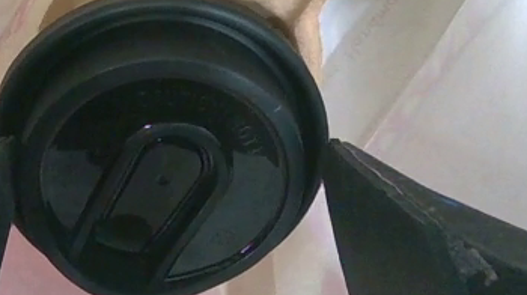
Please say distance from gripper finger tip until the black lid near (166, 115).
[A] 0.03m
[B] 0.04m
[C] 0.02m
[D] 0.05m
C

